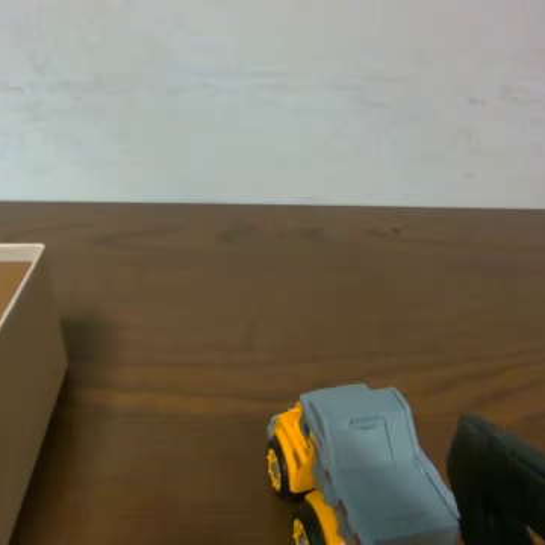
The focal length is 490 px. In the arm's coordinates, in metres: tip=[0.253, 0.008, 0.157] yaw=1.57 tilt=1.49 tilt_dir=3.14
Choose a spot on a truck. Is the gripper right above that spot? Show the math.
Truck: at (351, 468)
Going straight down, the gripper lands: below the picture
Error right in the picture ≈ 0.056 m
Error up in the picture ≈ 0.076 m
Picture right, in the arm's axes = (cos(yaw), sin(yaw)) = (cos(1.57), sin(1.57)) = (0.001, 1.000)
Picture up, in the arm's axes = (-sin(yaw), cos(yaw)) = (-1.000, 0.001)
Move = error right × picture right + error up × picture up = 0.056 × (0.001, 1.000) + 0.076 × (-1.000, 0.001) = (-0.076, 0.056) m
Target = tip + move = (0.253, 0.008) + (-0.076, 0.056) = (0.177, 0.064) m
Distance to move = √((-0.076)² + 0.056²) = 0.094 m
Lined up (within 0.02 m)? 0.094 ≥ 0.02, so no
